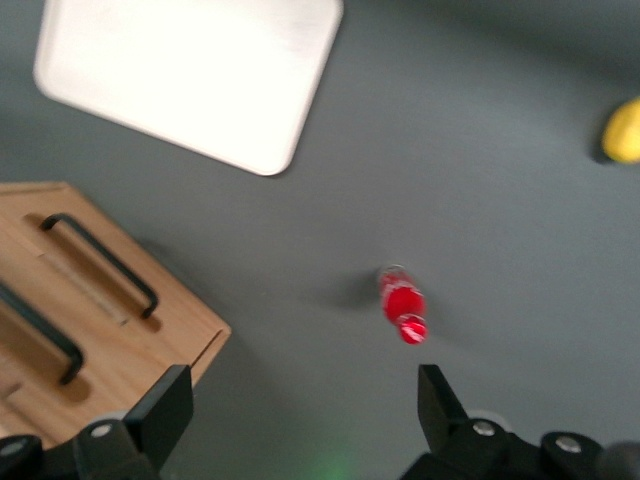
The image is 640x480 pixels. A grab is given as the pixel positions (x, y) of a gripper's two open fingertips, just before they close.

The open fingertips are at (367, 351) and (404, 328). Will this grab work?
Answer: No

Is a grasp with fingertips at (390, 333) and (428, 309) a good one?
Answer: Yes

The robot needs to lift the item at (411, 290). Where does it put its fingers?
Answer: [[383, 321], [431, 314]]

